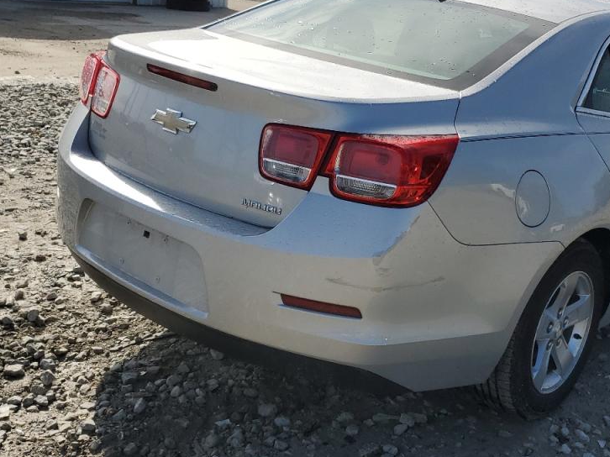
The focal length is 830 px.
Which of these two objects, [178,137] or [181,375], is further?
[181,375]

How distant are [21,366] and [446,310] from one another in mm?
1775

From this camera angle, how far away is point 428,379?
109 inches

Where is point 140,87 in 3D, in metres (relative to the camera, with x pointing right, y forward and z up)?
(-0.59, 3.06, 0.51)

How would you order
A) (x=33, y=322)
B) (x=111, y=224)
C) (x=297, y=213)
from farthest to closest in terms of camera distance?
1. (x=33, y=322)
2. (x=111, y=224)
3. (x=297, y=213)

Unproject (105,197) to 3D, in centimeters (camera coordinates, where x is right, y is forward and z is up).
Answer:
(-70, 302, 11)

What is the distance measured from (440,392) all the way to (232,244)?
52.1 inches

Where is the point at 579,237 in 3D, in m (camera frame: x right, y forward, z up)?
(1.04, 3.08, -0.03)

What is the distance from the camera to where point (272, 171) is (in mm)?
2613

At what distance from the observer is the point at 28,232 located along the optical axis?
4.86 m

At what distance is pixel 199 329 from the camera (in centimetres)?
282

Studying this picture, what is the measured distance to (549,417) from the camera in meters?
3.38

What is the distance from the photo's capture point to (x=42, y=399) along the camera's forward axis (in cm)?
326

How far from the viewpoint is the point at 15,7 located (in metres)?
19.3

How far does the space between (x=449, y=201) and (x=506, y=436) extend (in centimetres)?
117

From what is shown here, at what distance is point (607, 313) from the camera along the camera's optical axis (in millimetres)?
3562

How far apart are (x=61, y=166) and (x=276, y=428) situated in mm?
1296

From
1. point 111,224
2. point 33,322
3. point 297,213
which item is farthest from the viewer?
point 33,322

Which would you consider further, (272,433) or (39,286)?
(39,286)

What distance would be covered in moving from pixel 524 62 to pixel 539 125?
26cm

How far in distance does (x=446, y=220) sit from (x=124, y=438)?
141 cm

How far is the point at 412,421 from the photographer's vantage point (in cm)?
329

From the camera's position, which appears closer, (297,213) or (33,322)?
(297,213)
